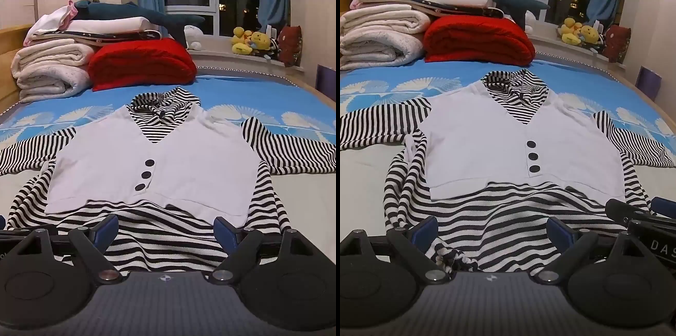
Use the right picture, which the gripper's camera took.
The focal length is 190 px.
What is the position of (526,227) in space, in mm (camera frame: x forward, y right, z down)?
(258, 26, 83)

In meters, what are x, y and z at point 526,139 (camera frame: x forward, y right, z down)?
(0.429, 0.043, -0.064)

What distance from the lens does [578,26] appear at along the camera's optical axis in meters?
1.237

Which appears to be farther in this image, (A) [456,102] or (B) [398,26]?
(B) [398,26]

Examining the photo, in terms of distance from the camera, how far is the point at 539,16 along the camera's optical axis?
1.698m

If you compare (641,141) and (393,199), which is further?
(641,141)

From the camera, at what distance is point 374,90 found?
1.762 ft

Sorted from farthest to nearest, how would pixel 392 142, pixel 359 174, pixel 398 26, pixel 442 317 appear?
1. pixel 398 26
2. pixel 392 142
3. pixel 359 174
4. pixel 442 317

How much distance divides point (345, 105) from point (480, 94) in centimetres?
48.2

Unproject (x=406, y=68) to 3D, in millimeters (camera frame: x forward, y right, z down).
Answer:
(731, -471, -478)

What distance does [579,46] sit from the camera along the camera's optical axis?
126.9 centimetres

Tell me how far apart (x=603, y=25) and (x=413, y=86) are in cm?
199.1

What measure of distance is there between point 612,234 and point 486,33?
92.4cm

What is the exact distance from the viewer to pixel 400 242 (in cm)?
7.3

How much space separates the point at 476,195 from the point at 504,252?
96mm

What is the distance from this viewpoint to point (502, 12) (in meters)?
0.781

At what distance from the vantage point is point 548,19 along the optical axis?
172.2cm

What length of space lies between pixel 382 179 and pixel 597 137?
0.537 m

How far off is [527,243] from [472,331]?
0.225m

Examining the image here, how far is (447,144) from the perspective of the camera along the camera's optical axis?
1.232ft

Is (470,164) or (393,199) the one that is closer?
(393,199)

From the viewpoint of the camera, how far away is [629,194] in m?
0.332

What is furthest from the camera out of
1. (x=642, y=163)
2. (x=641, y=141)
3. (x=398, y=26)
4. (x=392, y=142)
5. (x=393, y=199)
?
(x=398, y=26)
